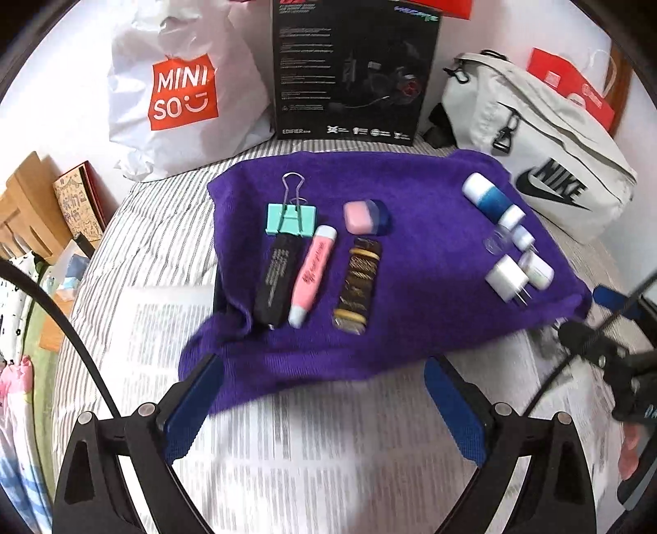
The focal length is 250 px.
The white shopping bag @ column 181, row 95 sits 17.5 cm from the camera.
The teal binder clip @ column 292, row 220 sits 20.9 cm from the camera.
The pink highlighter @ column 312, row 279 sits 17.8 cm from the camera.
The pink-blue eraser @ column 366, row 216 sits 20.8 cm from the camera.
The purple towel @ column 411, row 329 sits 17.0 cm from the camera.
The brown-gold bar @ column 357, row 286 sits 17.8 cm from the camera.
